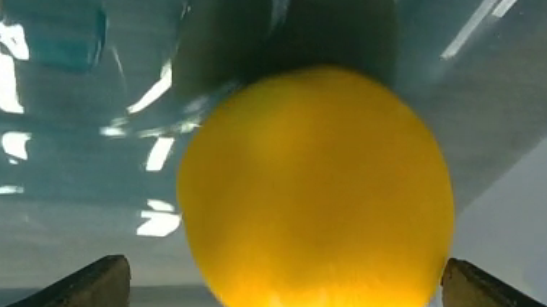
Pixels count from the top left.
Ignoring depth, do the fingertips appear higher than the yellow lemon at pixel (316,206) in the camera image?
no
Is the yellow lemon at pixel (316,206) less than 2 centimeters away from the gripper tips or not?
no
